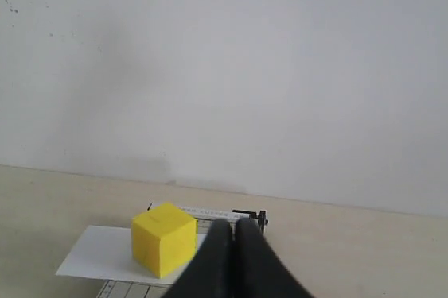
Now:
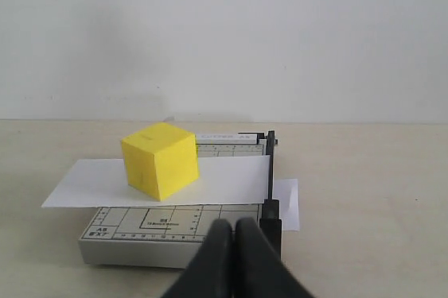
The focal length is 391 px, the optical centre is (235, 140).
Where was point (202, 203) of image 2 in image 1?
hidden
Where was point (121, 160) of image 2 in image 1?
[127, 232]
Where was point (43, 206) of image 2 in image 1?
[57, 273]
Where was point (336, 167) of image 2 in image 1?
[317, 251]
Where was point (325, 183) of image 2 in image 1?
[306, 267]
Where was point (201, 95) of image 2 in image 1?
[202, 166]
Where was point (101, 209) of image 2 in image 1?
[108, 282]
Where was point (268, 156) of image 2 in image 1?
hidden
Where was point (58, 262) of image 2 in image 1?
out of view
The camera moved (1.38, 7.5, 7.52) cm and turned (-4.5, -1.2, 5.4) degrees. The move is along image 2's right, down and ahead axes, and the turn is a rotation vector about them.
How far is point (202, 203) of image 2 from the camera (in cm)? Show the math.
In image 1: hidden, so can't triangulate
Depth ≈ 42.7 cm
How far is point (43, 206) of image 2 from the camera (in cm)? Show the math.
In image 1: (57, 273)
Lens distortion: small
Corrected for the turn = (57, 273) rotated by (4.5, 1.2, -5.4) degrees = (82, 254)
Parallax in y = 254 − 206 = 48 px
Pixels from centre = 254 − 140 = 114 px
Depth = (focal length × move down − pixels from centre × move ahead) / parallax = (391 × 7.5 − 114 × 7.52) / 48 = (2932.5 − 857.28) / 48 = 2075.22 / 48 = 43.2 cm
